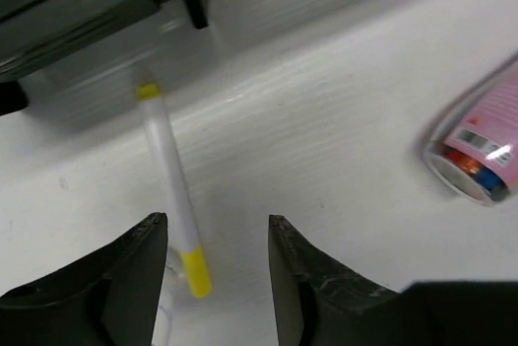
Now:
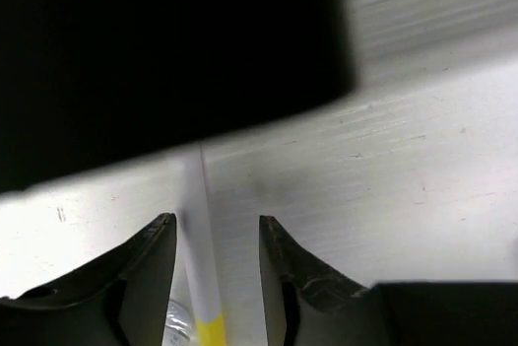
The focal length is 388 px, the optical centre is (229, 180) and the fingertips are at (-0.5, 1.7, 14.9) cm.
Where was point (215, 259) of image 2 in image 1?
[191, 201]
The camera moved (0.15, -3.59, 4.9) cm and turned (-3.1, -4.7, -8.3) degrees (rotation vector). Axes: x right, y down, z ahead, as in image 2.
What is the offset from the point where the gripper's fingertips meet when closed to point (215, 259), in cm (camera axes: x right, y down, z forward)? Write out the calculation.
In image 1: (191, 201)
Lens distortion: small
Without the rotation = (191, 201) rotated by (3.1, 4.7, 8.3) degrees = (222, 177)
Parallax in y = 177 − 259 = -82 px
Pixels from centre = 177 − 180 = -3 px
Depth = (focal length × move down − pixels from centre × move ahead) ÷ parallax = (388 × (-3.59) − (-3) × 4.9) ÷ (-82) = (-1392.92 − (-14.7)) ÷ (-82) = -1378.22 ÷ (-82) = 16.8 cm
Right of the camera = (x − centre x) × depth ÷ focal length = (215 − 229) × 16.8 ÷ 388 = -0.6 cm
Down from the camera = (y − centre y) × depth ÷ focal length = (259 − 180) × 16.8 ÷ 388 = 3.4 cm
Offset = (right, down, depth) − fingertips = (-0.6, 3.4, 16.8) − (-0.5, 1.7, 14.9) = (-0.1, 1.7, 1.9) cm
If I closed now, would that point be between the fingertips? no
